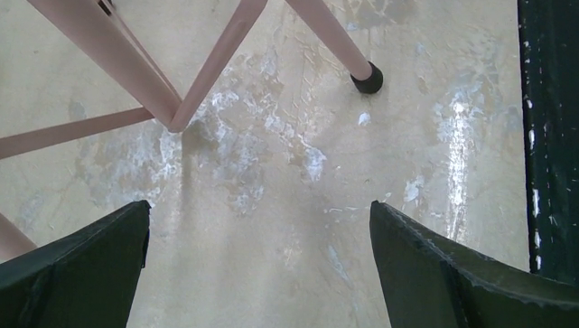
In the depth comparison of the tripod legs @ (70,9) and the spot at pixel (211,42), the closer one is the tripod legs @ (70,9).
Checking the spot at pixel (129,122) against the spot at pixel (326,99), the farther from the camera turns out to be the spot at pixel (326,99).
